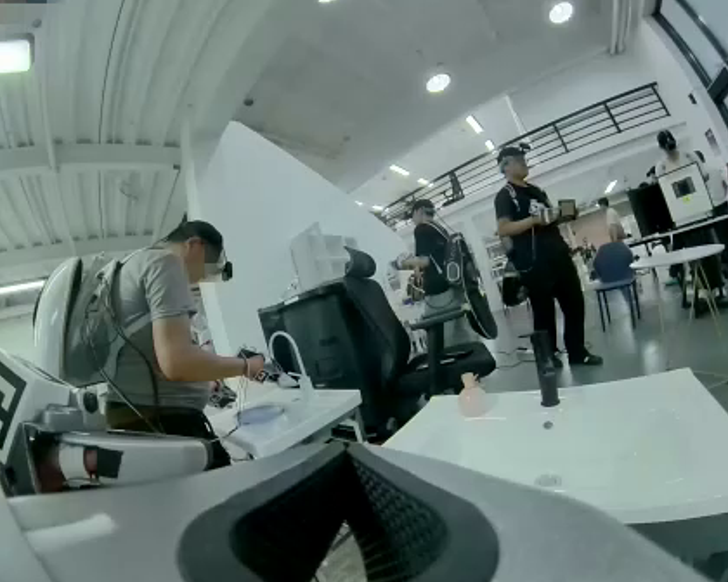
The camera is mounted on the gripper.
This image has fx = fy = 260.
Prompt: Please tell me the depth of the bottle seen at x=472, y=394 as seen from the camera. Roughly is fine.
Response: approx. 0.6 metres

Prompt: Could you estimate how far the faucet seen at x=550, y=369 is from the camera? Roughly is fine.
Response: approx. 0.4 metres

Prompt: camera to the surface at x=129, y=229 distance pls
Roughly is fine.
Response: approx. 2.5 metres

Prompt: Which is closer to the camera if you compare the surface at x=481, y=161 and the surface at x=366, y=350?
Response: the surface at x=366, y=350

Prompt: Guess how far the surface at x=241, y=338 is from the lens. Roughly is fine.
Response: approx. 1.4 metres

